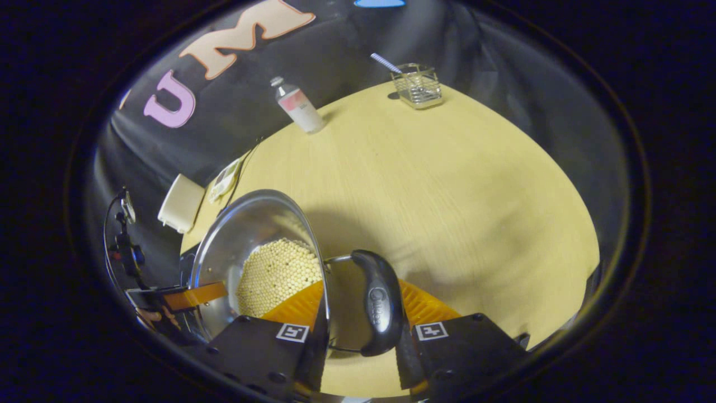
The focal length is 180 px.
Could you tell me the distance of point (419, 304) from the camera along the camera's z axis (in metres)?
0.093

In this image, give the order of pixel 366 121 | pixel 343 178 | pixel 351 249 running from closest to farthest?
pixel 351 249 < pixel 343 178 < pixel 366 121

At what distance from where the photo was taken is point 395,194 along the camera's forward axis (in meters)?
0.231

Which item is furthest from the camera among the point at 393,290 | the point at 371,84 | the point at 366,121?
the point at 371,84

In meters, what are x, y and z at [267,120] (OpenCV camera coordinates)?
(-0.302, -0.323, 0.477)

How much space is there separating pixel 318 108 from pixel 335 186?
1.292ft

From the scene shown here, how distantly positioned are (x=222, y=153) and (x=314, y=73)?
1.526 ft

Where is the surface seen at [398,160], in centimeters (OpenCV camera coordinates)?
(6.0, -7.7, 25.8)

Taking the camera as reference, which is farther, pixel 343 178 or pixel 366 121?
pixel 366 121

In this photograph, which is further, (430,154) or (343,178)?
(343,178)

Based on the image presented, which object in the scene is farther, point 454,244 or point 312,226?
point 312,226

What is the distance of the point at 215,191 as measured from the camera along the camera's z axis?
0.459 metres

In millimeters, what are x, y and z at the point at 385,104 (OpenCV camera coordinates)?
(63, -272, 362)

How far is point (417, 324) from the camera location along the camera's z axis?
7.3cm

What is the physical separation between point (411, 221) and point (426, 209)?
0.085 ft

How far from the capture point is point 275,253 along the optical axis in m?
0.217

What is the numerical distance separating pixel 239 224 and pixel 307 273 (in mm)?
136

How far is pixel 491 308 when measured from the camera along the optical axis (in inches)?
4.63

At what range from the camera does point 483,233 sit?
163 mm

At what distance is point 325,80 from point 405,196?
1.578 feet

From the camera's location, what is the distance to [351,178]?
0.896ft

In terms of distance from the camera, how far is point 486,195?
7.13 inches

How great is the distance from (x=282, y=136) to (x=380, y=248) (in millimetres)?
474
